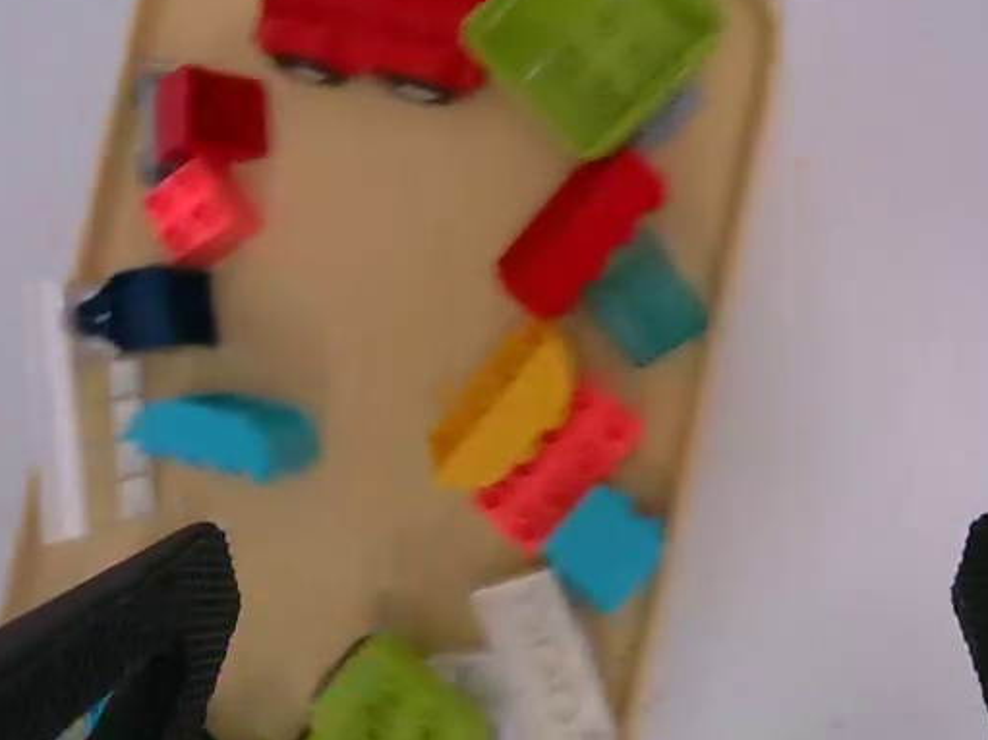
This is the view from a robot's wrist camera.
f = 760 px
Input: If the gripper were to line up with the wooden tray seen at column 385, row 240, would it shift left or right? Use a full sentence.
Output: From the hand's current position, the wooden tray seen at column 385, row 240 is to the left.
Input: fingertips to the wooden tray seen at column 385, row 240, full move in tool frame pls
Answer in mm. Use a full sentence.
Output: In the end effector's own frame, reaching the wooden tray seen at column 385, row 240 takes a move of 83 mm to the left, 42 mm down and 207 mm forward.
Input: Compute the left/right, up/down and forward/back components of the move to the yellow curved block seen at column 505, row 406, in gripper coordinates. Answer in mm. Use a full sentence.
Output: The fingertips will meet the yellow curved block seen at column 505, row 406 after a gripper-frame move of 30 mm to the left, 74 mm down and 138 mm forward.
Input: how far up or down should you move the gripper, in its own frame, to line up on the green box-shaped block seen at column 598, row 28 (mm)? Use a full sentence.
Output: For the arm to point straight at the green box-shaped block seen at column 598, row 28, its up/down shift in the end effector's frame is 40 mm up.
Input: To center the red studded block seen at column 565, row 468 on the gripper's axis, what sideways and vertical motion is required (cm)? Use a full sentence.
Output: To center the red studded block seen at column 565, row 468 on the tool axis, the gripper moves 1.1 cm to the left and 10.2 cm down.
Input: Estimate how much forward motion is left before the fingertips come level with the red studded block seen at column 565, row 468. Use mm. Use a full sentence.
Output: The along-axis distance from the fingertips to the red studded block seen at column 565, row 468 works out to 141 mm.
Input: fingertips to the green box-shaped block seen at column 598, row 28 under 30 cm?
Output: yes
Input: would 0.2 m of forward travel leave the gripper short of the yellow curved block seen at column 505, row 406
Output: no
